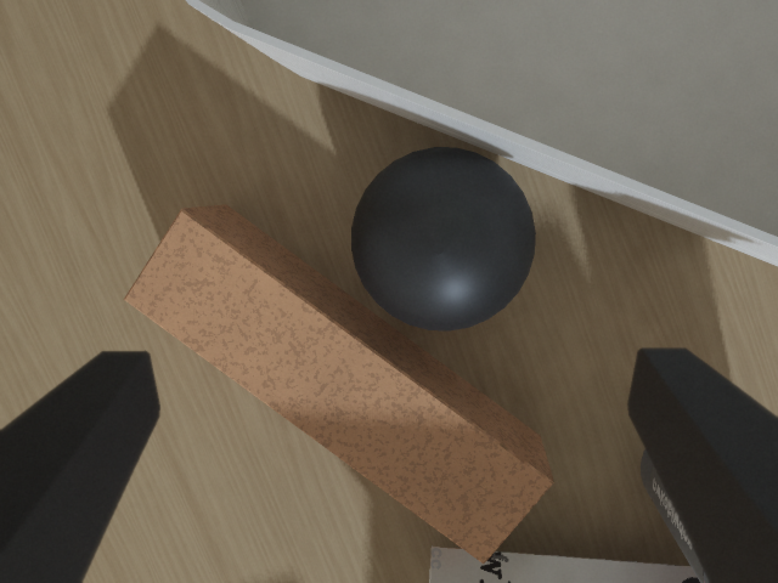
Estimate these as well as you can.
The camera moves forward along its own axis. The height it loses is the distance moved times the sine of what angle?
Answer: 79 deg.
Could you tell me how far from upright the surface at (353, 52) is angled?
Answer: 90 deg.
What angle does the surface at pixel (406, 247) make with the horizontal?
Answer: 20 deg.
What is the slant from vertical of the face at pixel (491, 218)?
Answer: 54 deg.
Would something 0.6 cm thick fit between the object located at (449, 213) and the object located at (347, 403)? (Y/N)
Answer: Y.
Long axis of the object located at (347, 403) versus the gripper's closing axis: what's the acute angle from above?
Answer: 36 deg.
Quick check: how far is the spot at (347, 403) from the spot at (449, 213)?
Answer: 8.1 cm.
